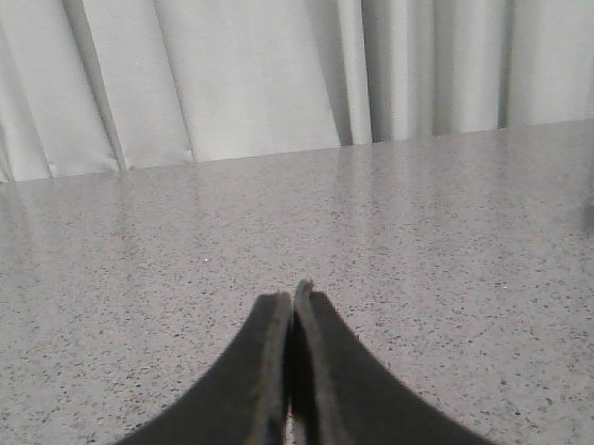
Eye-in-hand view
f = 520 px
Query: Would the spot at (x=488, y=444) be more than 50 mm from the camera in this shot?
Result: yes
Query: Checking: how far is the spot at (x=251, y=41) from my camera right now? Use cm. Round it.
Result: 64 cm
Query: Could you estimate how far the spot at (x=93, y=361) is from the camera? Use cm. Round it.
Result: 29 cm
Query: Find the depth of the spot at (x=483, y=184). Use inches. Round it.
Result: 20 in
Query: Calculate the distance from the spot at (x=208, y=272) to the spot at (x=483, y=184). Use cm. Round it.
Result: 28 cm
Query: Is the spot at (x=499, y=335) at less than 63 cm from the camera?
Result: yes
